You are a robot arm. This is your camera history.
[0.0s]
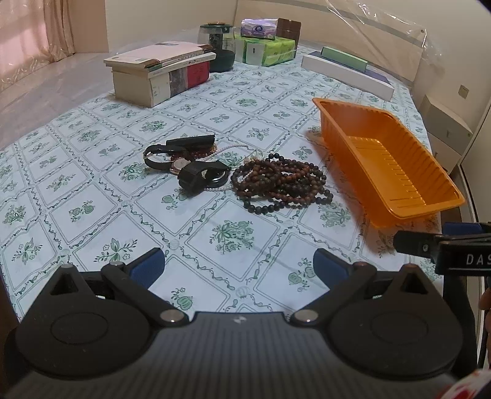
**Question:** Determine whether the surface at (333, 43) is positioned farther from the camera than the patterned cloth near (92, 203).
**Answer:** yes

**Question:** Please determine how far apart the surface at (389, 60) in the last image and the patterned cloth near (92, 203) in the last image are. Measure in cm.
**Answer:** 179.9 cm

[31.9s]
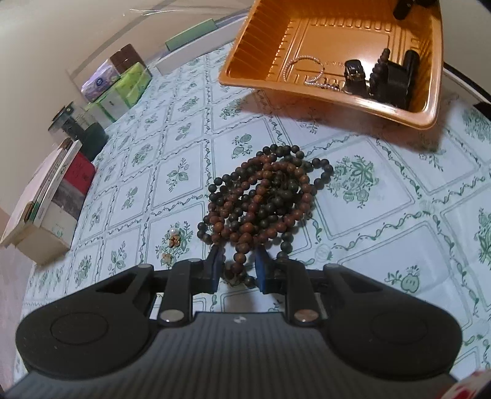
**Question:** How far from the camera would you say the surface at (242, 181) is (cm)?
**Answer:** 19.7 cm

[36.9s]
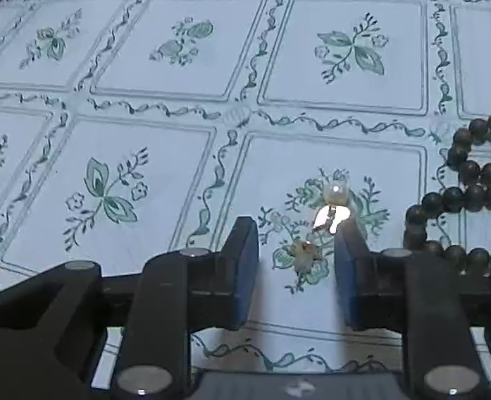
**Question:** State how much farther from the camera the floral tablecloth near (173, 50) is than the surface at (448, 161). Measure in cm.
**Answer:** 6.5 cm

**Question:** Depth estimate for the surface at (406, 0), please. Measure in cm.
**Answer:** 24.7 cm

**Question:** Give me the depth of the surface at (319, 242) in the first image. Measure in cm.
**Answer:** 24.2 cm

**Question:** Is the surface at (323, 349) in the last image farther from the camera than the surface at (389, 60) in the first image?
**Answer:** no

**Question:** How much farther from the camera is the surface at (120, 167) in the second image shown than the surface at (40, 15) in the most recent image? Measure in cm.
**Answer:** 6.8 cm

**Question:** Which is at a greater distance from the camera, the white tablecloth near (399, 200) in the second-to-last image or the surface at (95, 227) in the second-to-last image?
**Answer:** the surface at (95, 227) in the second-to-last image

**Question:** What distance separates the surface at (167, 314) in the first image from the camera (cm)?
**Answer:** 6.0 cm

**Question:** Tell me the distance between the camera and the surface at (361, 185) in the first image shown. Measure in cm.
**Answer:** 27.6 cm

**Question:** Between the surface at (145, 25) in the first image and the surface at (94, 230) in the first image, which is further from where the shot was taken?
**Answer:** the surface at (145, 25) in the first image

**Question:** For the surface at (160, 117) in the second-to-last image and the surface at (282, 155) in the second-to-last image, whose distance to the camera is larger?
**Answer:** the surface at (160, 117) in the second-to-last image

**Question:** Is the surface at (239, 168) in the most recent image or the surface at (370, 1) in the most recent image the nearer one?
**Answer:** the surface at (239, 168) in the most recent image

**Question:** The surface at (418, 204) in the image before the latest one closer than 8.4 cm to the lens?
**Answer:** no

